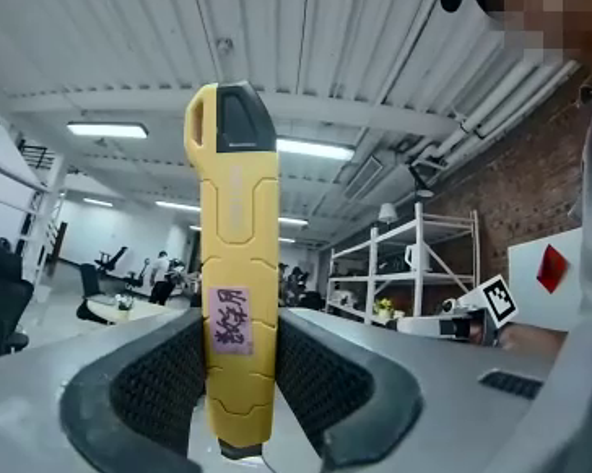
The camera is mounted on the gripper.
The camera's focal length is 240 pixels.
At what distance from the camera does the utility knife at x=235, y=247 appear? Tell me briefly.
About 0.08 m from the camera.
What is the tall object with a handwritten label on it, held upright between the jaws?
It looks like a utility knife.
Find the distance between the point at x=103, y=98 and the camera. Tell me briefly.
Around 1.89 m.
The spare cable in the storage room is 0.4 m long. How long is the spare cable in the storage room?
0.4 m long
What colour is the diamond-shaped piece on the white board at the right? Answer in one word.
Red
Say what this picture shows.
A gripper holds an object upright in a large indoor workspace with white shelves, a brick wall and people in the background.
